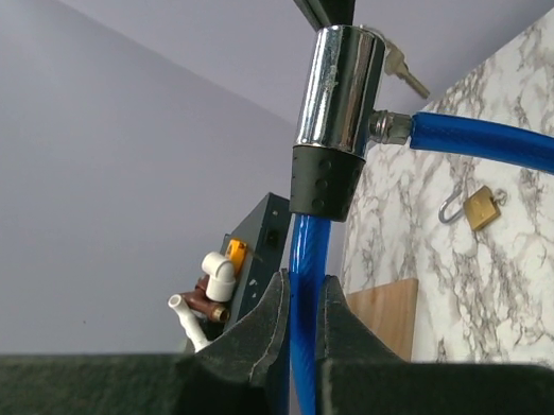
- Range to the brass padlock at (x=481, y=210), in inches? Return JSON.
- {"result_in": 27.0}
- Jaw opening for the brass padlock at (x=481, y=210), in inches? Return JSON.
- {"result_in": 2.1}
